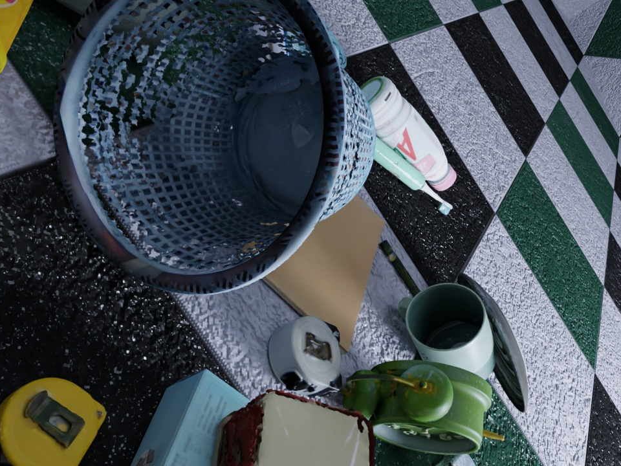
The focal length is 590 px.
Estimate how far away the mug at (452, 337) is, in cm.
66.0
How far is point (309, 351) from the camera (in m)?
0.508
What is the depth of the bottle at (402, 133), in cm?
84.2
